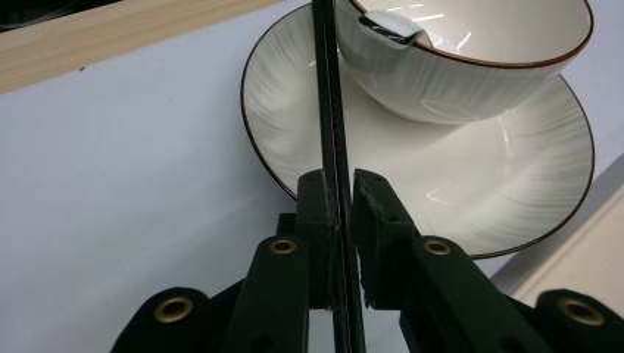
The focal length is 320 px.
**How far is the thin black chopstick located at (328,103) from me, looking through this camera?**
0.122 meters

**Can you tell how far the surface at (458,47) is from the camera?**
0.186 meters

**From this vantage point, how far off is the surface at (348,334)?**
0.084 meters

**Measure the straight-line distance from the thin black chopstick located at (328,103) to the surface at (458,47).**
0.113 meters

